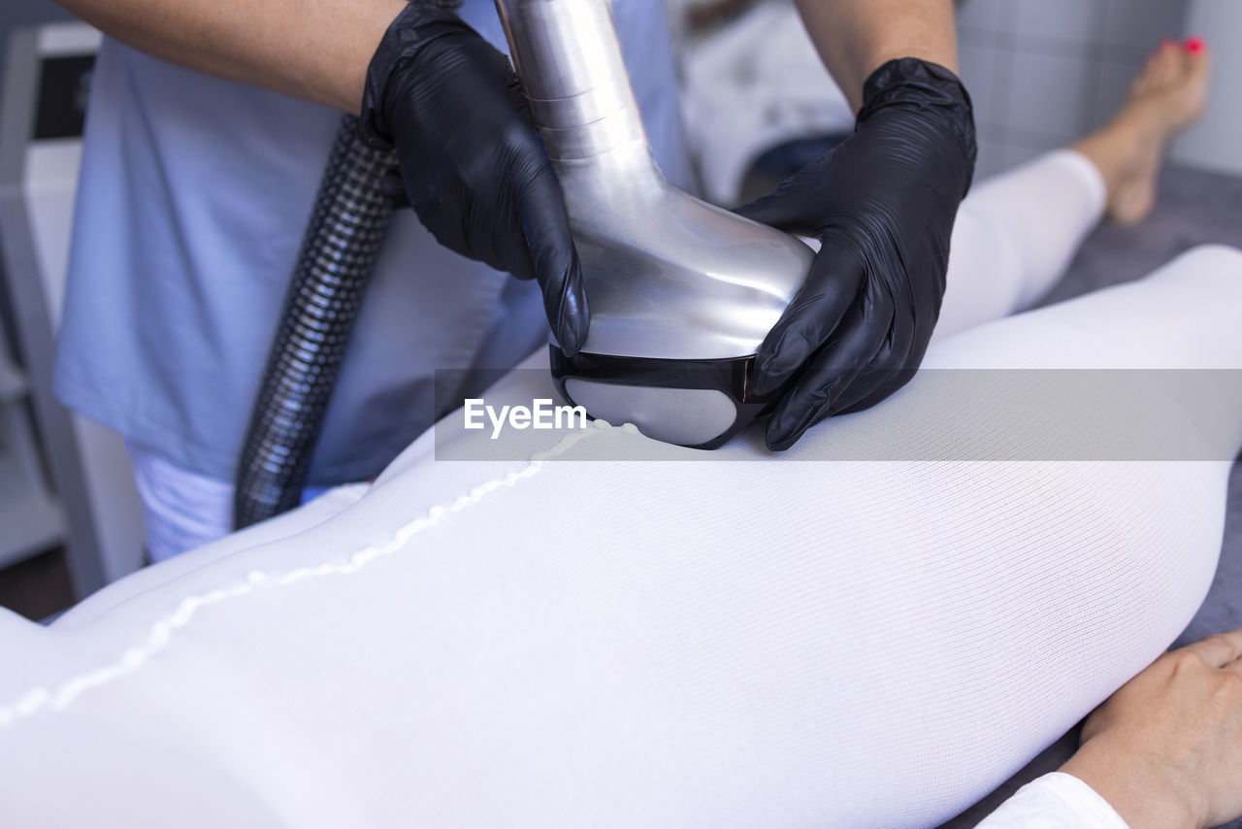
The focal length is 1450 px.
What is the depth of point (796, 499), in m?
0.591
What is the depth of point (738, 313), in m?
0.582
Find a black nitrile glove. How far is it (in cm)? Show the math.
Position in the image: (868, 248)
Edges: (786, 447), (931, 66)
Span in pixels = sqrt((931 - 786)**2 + (447 - 66)**2) = 408 px
Physical span ~ 18.0 cm
Depth = focal length * physical span / span in pixels = 1450 * 18.0 / 408 = 64.0 cm
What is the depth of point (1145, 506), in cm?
64.4
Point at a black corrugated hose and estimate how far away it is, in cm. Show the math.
Position in the image: (315, 324)
Edges: (252, 522), (357, 119)
Span in pixels = sqrt((357 - 252)**2 + (522 - 119)**2) = 416 px
Physical span ~ 22.1 cm
Depth = focal length * physical span / span in pixels = 1450 * 22.1 / 416 = 77.0 cm
